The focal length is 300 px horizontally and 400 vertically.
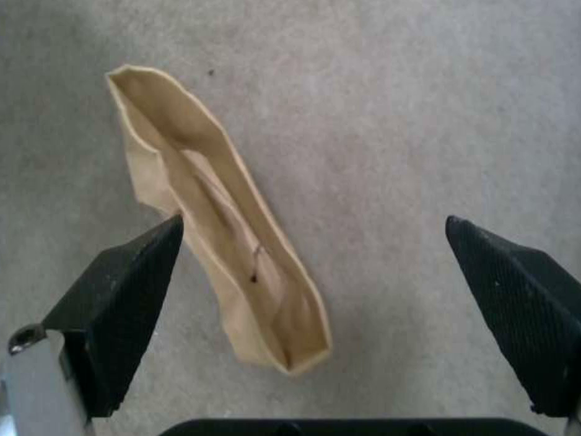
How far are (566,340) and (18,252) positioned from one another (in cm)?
34.9

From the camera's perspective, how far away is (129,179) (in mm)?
281

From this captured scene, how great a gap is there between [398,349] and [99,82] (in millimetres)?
350

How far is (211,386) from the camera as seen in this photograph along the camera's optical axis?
25.6 cm

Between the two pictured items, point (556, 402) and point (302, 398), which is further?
point (302, 398)

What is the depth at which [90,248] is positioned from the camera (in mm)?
263

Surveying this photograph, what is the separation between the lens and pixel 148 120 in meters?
0.240

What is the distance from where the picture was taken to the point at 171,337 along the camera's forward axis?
0.261 metres

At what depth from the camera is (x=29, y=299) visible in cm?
24.7

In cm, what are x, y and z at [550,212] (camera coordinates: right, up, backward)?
(28.5, 0.4, -32.8)

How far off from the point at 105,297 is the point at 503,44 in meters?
0.457

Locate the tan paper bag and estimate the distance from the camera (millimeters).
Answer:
(222, 229), 247 millimeters

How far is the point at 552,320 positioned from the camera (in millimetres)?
73

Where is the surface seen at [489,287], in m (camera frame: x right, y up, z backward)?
(0.064, -0.017, -0.095)

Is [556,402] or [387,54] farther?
[387,54]

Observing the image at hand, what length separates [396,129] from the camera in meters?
0.338

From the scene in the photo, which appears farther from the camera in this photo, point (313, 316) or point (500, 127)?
point (500, 127)

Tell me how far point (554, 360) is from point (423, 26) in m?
0.360
